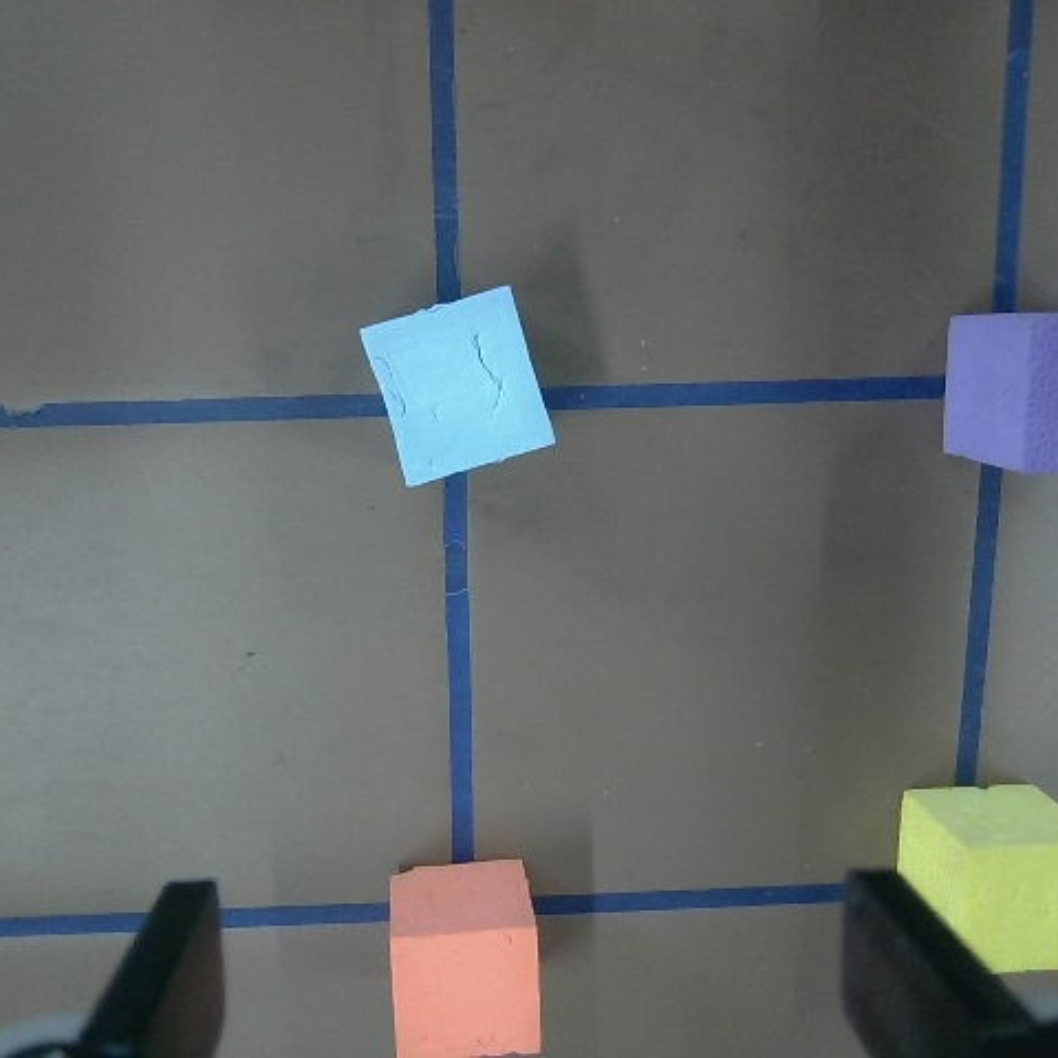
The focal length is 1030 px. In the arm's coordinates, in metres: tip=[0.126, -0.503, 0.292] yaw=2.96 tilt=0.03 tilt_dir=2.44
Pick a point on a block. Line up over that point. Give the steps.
Block: pixel (1010, 869)
Going straight down, the gripper lands at: (458, 575)
Gap right in the image: about 0.223 m
Gap up in the image: about -0.121 m
Image right, in the arm's axes = (cos(yaw), sin(yaw)) = (cos(2.96), sin(2.96)) = (-0.984, 0.181)
Image up, in the arm's axes = (-sin(yaw), cos(yaw)) = (-0.181, -0.984)
Move = gap right * image right + gap up * image up = 0.223 * (-0.984, 0.181) + (-0.121) * (-0.181, -0.984) = (-0.198, 0.159) m
New position = tip + move = (0.126, -0.503) + (-0.198, 0.159) = (-0.072, -0.344) m
Length of the move = sqrt((-0.198)^2 + 0.159^2) = 0.254 m
Lined up before moving (within 0.02 m)? 0.254 >= 0.02, so no
